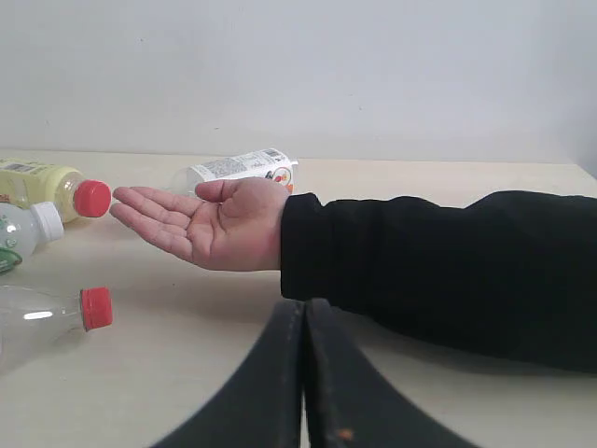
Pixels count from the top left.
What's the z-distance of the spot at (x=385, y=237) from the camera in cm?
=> approx. 30.8 cm
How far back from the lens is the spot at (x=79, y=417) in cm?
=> approx. 31.1 cm
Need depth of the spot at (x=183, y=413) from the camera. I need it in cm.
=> approx. 31.5 cm
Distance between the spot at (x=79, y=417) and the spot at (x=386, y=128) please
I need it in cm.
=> approx. 52.0 cm
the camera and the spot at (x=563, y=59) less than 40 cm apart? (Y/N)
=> N
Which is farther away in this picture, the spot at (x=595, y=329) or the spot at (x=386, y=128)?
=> the spot at (x=386, y=128)
